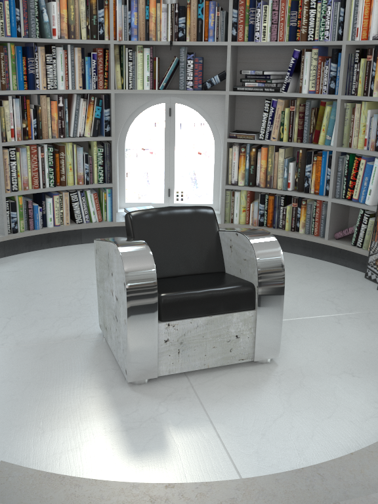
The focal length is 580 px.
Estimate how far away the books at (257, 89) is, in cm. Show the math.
Opposite edges: (232, 88), (280, 89)
Real span ~ 39.1 cm
Apparent span = sqrt((280 - 232)**2 + (89 - 88)**2) = 48 px
Distance from the camera = focal length * real span / apparent span = 580 * 39.1 / 48 = 472.5 cm
